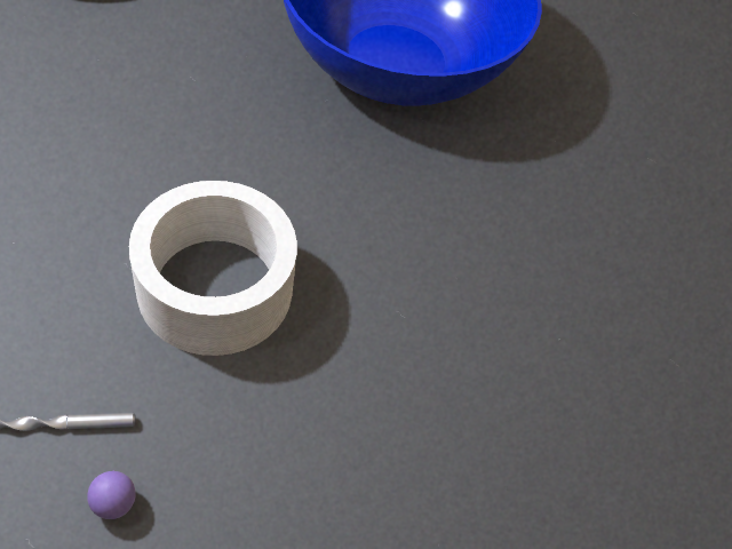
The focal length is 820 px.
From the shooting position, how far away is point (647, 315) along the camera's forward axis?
564mm

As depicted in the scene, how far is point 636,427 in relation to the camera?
51.4 cm

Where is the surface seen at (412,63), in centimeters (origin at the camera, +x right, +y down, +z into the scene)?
(3.8, -17.3, 67.1)

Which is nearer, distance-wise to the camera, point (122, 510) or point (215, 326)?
point (122, 510)

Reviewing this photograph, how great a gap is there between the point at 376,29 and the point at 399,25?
0.021 metres

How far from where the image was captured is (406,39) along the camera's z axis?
27.05 inches

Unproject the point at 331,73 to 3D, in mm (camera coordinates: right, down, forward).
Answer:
(-26, -148, 600)

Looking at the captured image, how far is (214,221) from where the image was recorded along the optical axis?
53.2 centimetres

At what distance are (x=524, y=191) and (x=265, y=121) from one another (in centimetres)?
20.1

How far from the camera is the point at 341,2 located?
2.238ft

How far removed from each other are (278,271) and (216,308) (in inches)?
1.74

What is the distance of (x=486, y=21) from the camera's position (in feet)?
2.217

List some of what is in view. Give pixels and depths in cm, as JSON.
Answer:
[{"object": "bowl", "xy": [414, 44], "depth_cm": 68.5}, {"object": "ball", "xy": [111, 494], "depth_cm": 42.0}]

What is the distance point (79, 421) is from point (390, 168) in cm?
28.6

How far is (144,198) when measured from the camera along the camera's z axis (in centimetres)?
56.2

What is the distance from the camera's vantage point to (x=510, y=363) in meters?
0.527

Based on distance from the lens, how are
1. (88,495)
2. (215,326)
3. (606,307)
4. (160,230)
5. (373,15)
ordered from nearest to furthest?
1. (88,495)
2. (215,326)
3. (160,230)
4. (606,307)
5. (373,15)

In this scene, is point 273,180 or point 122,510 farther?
point 273,180
